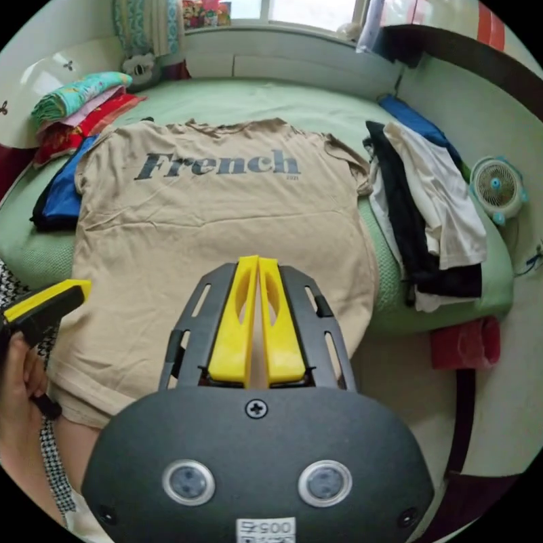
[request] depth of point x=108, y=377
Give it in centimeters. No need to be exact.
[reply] Depth: 16 centimeters.
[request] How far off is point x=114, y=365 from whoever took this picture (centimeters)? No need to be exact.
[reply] Point x=114, y=365 sits about 16 centimeters away.
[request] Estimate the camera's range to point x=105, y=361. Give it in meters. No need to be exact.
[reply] About 0.16 meters.
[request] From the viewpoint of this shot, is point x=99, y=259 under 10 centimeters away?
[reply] no
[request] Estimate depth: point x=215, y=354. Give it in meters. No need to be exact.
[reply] Estimated at 0.06 meters.
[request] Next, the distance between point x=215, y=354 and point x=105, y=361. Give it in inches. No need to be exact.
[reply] Straight line: 9 inches.
